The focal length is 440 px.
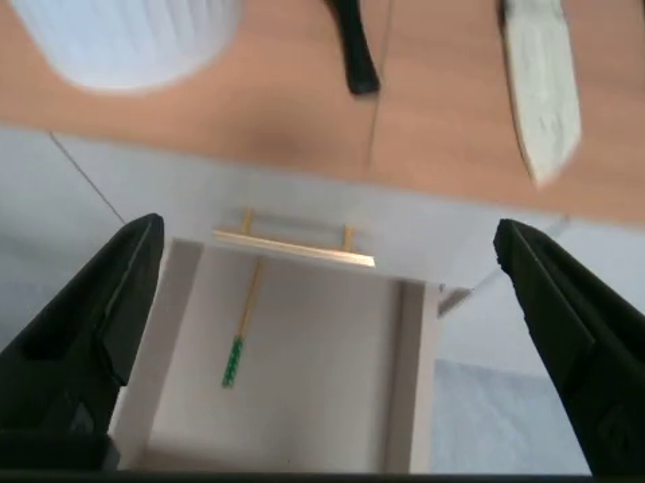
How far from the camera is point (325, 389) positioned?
577mm

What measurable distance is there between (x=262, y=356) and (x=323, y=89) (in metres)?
0.40

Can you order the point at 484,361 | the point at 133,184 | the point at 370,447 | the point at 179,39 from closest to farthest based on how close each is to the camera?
the point at 179,39
the point at 133,184
the point at 370,447
the point at 484,361

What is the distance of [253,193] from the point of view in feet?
1.06

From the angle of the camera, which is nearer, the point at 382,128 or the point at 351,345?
the point at 382,128

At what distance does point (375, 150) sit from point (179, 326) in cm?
42.6

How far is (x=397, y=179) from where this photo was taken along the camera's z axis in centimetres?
26.3

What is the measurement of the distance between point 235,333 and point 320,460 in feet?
0.64

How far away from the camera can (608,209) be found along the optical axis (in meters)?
0.27

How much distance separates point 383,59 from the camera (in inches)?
11.75

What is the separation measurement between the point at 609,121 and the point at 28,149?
1.317ft

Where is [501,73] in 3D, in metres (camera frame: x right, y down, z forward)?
(0.121, -0.114, 0.302)

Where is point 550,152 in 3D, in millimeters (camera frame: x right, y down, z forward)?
(136, -54, 271)

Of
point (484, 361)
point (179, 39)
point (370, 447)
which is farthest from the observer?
point (484, 361)

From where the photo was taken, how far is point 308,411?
22.37 inches

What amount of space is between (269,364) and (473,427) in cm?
54.1

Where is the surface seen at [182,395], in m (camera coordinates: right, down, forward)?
(-0.186, 0.203, 0.569)

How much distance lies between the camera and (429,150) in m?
0.27

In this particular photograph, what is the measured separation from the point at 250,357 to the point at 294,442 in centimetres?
12.1

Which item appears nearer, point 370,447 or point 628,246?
point 628,246

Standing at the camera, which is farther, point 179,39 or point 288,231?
point 288,231

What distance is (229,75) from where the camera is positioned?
0.924ft

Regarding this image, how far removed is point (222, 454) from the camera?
556 millimetres
